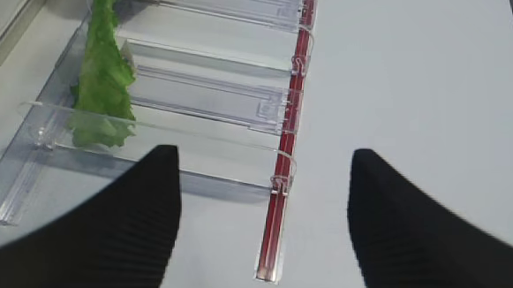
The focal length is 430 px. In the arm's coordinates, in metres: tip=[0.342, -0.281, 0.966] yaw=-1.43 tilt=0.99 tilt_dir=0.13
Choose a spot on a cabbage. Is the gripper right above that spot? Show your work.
Cabbage: pixel (101, 72)
Going straight down, the gripper lands at: (261, 285)
Error right in the image ~ -0.099 m
Error up in the image ~ 0.104 m
Image right, in the arm's axes = (cos(yaw), sin(yaw)) = (cos(-1.43), sin(-1.43)) = (0.140, -0.990)
Image up, in the arm's axes = (-sin(yaw), cos(yaw)) = (0.990, 0.140)
Move = error right * image right + error up * image up = -0.099 * (0.140, -0.990) + 0.104 * (0.990, 0.140) = (0.089, 0.113) m
Target = tip + move = (0.342, -0.281) + (0.089, 0.113) = (0.431, -0.168) m
Length of the move = sqrt(0.089**2 + 0.113**2) = 0.144 m
Lined up (within 0.02 m)? 0.144 >= 0.02, so no
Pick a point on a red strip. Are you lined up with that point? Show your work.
Red strip: pixel (290, 138)
Going straight down, the gripper lands at: (261, 285)
Error right in the image ~ 0.019 m
Error up in the image ~ 0.101 m
Image right, in the arm's axes = (cos(yaw), sin(yaw)) = (cos(-1.43), sin(-1.43)) = (0.140, -0.990)
Image up, in the arm's axes = (-sin(yaw), cos(yaw)) = (0.990, 0.140)
Move = error right * image right + error up * image up = 0.019 * (0.140, -0.990) + 0.101 * (0.990, 0.140) = (0.103, -0.005) m
Target = tip + move = (0.342, -0.281) + (0.103, -0.005) = (0.445, -0.286) m
Length of the move = sqrt(0.103**2 + (-0.005)**2) = 0.103 m
Lined up (within 0.02 m)? 0.103 >= 0.02, so no
